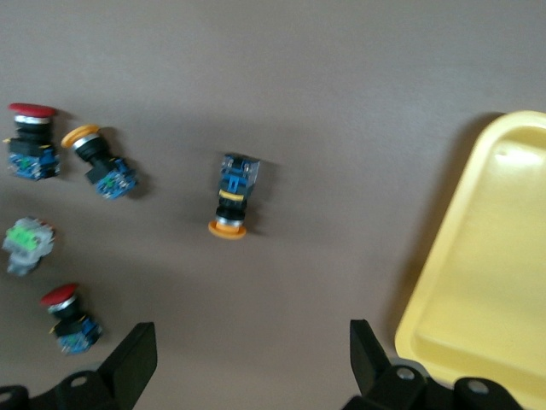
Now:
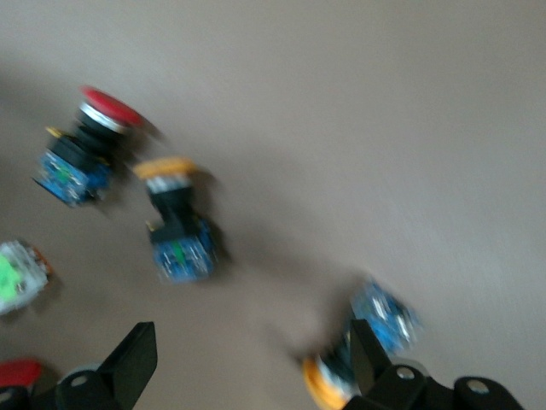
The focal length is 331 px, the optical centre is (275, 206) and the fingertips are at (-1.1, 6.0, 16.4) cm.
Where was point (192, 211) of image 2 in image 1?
[110, 156]
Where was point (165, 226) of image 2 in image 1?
[93, 169]
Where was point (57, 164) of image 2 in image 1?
[20, 158]
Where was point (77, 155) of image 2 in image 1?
[28, 149]
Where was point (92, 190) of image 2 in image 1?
[50, 168]
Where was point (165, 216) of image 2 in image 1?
[93, 164]
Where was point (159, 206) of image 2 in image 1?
[86, 160]
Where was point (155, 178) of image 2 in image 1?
[74, 143]
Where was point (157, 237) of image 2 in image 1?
[93, 178]
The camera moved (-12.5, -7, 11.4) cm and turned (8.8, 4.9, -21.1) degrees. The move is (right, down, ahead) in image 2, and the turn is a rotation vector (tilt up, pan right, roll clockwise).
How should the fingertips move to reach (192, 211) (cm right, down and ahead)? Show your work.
Same point in image 1: (110, 156)
Lens distortion: small
Corrected for the turn = (110, 156) rotated by (-8.8, -4.9, 21.1) degrees = (99, 143)
Disparity in x = 99 - 192 = -93 px
Pixels from centre = 99 - 275 = -176 px
Depth = (focal length * move right - pixels from centre * move ahead) / disparity = (331 * (-12.5) - (-176) * 11.4) / (-93) = (-4137.5 - (-2006.4)) / (-93) = -2131.1 / (-93) = 22.9 cm
Right of the camera = (x - centre x) * depth / focal length = (192 - 275) * 22.9 / 331 = -5.7 cm
Down from the camera = (y - centre y) * depth / focal length = (211 - 206) * 22.9 / 331 = 0.3 cm
From the fingertips = (right, down, depth) - fingertips = (-5.7, 0.3, 22.9) - (-1.1, 6.0, 16.4) = (-4.6, -5.7, 6.5) cm
If I closed now, would that point be between the fingertips? no
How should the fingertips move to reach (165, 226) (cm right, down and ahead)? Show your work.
Same point in image 1: (93, 169)
Lens distortion: small
Corrected for the turn = (93, 169) rotated by (-8.8, -4.9, 21.1) degrees = (77, 148)
Disparity in x = 77 - 165 = -88 px
Pixels from centre = 77 - 275 = -198 px
Depth = (focal length * move right - pixels from centre * move ahead) / disparity = (331 * (-12.5) - (-198) * 11.4) / (-88) = (-4137.5 - (-2257.2)) / (-88) = -1880.3 / (-88) = 21.4 cm
Right of the camera = (x - centre x) * depth / focal length = (165 - 275) * 21.4 / 331 = -7.1 cm
Down from the camera = (y - centre y) * depth / focal length = (226 - 206) * 21.4 / 331 = 1.3 cm
From the fingertips = (right, down, depth) - fingertips = (-7.1, 1.3, 21.4) - (-1.1, 6.0, 16.4) = (-6.0, -4.7, 5.0) cm
If I closed now, would that point be between the fingertips? no
